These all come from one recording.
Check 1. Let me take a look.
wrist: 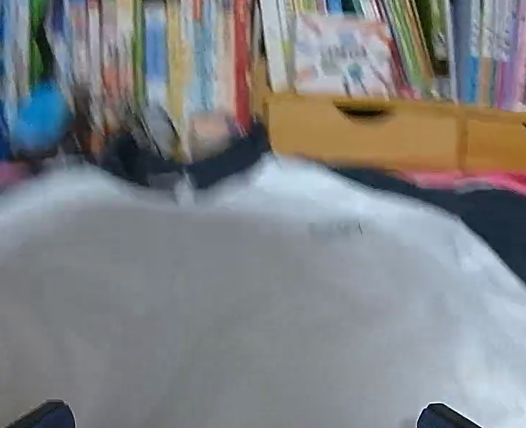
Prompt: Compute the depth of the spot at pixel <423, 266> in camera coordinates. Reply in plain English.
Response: Close to 0.28 m.

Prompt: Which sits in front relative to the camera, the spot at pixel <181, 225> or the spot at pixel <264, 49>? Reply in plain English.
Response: It's the spot at pixel <181, 225>.

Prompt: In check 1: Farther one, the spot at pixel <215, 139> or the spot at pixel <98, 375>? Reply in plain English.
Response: I'd go with the spot at pixel <215, 139>.

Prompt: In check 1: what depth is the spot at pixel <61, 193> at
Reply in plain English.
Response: It's about 0.41 m away.

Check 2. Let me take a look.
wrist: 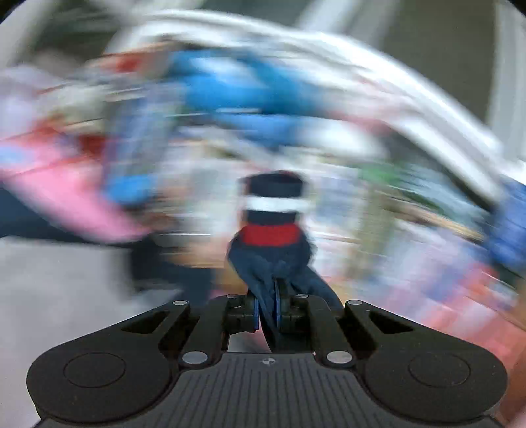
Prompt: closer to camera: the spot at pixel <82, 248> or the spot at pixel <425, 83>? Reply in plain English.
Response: The spot at pixel <82, 248> is nearer the lens.

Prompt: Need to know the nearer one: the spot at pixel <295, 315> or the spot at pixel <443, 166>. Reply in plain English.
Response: The spot at pixel <295, 315> is closer to the camera.

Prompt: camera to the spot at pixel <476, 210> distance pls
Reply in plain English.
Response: Estimated at 0.44 m.

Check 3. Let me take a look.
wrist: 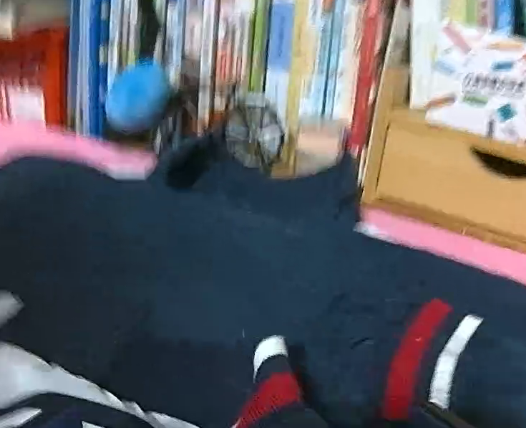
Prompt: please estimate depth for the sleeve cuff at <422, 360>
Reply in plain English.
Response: It's about 0.24 m away.

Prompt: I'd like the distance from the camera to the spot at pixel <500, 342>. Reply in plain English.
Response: It's 0.26 m away.

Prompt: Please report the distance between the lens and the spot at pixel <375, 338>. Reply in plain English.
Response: Around 0.26 m.

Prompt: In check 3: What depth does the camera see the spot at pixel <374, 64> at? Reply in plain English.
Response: It's 0.47 m away.

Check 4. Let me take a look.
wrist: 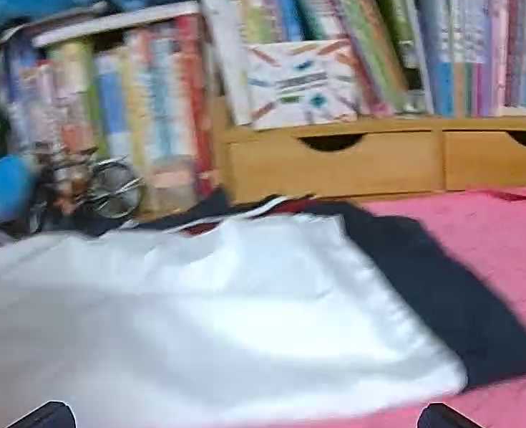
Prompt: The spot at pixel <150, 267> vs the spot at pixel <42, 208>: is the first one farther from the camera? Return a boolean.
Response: false

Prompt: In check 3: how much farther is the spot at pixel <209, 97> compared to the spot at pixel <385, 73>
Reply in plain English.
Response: About 0.10 m.

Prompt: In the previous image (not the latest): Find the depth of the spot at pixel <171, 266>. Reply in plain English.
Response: That's 0.31 m.

